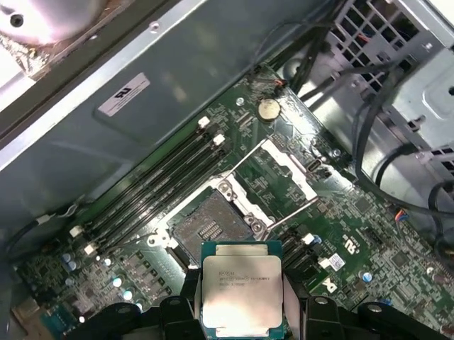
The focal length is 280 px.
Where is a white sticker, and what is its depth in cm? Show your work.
Location: (125, 95)
Endpoints: (104, 113), (146, 77)
Apparent size = √((146 - 104)² + (113 - 77)²) = 55 px
Real size ≈ 3.1 cm
Depth = focal length × real size / apparent size = 280 × 3.1 / 55 = 15.8 cm
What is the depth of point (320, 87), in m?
0.279
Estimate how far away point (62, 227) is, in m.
0.258
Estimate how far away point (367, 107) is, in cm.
27.6
